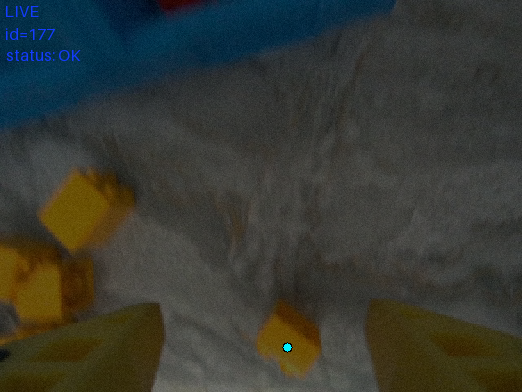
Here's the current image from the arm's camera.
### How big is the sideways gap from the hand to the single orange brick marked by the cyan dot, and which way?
Right: 0.013 m.

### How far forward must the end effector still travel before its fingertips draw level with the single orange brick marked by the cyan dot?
Approx. 0.050 m.

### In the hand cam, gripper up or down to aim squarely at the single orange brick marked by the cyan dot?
Down.

